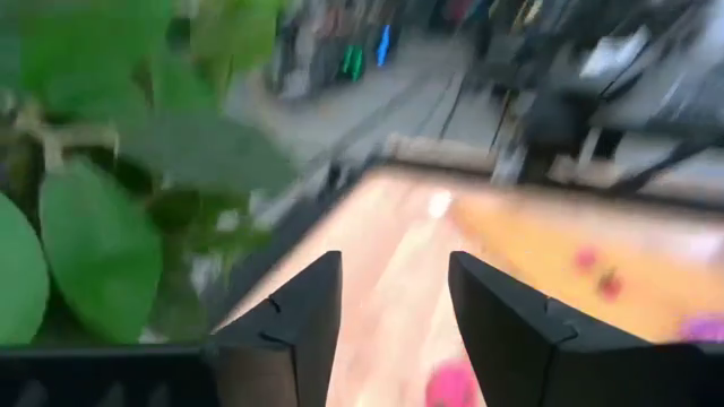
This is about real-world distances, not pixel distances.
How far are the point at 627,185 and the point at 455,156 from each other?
0.329 m

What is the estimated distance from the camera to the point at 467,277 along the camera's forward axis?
90 millimetres

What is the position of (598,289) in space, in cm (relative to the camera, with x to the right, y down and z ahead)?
(30.7, 11.0, 47.5)

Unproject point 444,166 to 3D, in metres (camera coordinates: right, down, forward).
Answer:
(0.170, -0.085, 0.789)

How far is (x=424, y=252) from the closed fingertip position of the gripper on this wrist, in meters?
0.464

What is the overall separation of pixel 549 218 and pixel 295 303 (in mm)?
630

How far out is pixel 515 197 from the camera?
670 millimetres

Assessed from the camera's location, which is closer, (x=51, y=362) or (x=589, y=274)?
(x=51, y=362)

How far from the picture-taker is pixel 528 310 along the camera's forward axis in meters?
0.069

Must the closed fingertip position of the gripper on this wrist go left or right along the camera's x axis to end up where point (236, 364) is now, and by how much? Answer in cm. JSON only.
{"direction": "left", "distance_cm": 2.4}

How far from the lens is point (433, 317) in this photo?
18.12 inches

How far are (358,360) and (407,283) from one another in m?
0.136

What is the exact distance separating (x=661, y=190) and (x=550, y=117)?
0.236 meters

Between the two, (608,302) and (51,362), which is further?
(608,302)

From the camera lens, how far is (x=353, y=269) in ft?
1.765

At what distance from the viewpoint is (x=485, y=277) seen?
0.281 ft

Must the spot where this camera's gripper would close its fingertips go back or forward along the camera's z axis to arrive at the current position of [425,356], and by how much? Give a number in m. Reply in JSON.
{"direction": "forward", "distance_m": 0.305}

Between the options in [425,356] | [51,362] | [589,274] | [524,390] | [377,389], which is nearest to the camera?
[51,362]

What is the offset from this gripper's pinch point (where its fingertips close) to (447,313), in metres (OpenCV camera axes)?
(0.095, 0.118, 0.355)

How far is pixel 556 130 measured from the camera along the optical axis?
0.708 m

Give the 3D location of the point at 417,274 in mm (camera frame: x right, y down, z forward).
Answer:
(76, 97, 526)

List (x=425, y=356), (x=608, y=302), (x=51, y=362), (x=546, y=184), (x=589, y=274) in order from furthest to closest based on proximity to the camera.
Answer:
1. (x=546, y=184)
2. (x=589, y=274)
3. (x=608, y=302)
4. (x=425, y=356)
5. (x=51, y=362)

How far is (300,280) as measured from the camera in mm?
84

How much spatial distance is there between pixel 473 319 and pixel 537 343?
27 millimetres

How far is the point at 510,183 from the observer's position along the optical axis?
2.350 feet

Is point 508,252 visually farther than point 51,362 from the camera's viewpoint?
Yes

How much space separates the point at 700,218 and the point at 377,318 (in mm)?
568
